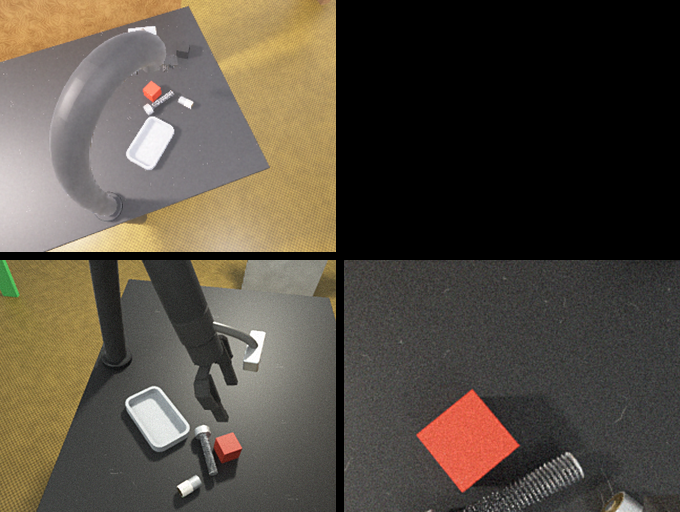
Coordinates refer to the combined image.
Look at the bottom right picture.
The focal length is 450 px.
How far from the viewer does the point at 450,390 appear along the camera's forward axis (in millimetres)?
324

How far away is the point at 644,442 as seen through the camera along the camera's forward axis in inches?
13.12

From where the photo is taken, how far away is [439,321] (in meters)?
0.331

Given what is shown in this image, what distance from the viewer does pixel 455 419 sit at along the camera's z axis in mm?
277

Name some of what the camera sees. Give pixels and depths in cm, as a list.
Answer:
- block [467, 440]: 27.6 cm

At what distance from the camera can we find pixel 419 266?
33.5 centimetres

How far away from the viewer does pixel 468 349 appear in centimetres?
33.0

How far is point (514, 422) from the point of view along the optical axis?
32.6cm
